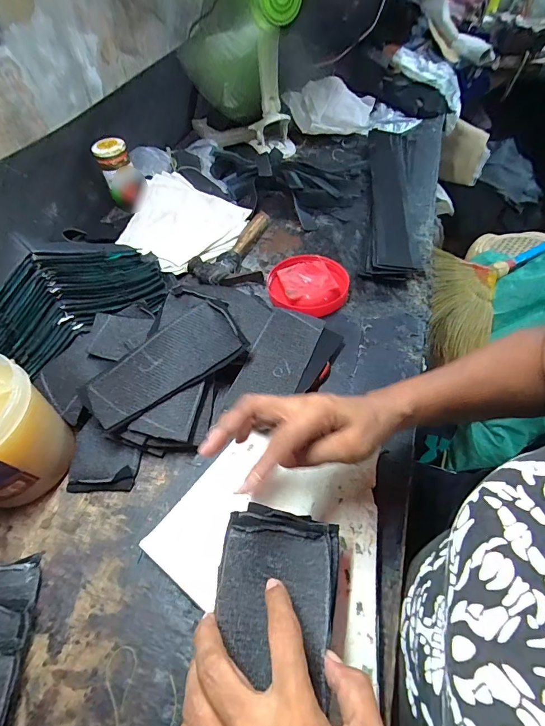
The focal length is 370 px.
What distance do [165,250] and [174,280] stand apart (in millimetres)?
115

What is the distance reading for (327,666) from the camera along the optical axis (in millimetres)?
227

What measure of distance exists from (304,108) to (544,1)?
1.217m

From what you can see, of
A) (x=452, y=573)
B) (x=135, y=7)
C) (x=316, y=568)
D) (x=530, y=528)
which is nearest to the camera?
(x=530, y=528)

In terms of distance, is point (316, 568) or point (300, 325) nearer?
point (316, 568)

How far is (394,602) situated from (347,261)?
0.484 m

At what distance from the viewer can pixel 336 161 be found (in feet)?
2.701

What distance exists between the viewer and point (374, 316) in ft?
1.745

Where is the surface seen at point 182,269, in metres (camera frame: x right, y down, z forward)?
(-0.149, -0.154, 0.604)

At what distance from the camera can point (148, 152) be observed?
76.8 cm

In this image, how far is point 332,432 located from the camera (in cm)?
27.8

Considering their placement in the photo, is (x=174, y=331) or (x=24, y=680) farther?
(x=174, y=331)

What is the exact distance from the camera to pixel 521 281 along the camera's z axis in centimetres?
96.1

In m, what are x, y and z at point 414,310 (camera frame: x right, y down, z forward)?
(0.206, -0.076, 0.533)

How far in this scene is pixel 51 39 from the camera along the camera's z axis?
0.589 meters

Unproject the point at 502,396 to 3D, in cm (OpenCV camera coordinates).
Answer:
(21.5, 3.1, 34.3)

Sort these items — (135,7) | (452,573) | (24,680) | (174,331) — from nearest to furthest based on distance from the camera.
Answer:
1. (452,573)
2. (24,680)
3. (174,331)
4. (135,7)

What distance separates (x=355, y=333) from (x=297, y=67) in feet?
2.294

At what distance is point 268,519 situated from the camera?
28.8 cm

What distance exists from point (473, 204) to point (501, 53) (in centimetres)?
43.7

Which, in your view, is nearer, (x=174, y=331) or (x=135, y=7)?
(x=174, y=331)

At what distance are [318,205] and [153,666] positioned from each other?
28.01 inches

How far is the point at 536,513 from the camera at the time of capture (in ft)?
0.696
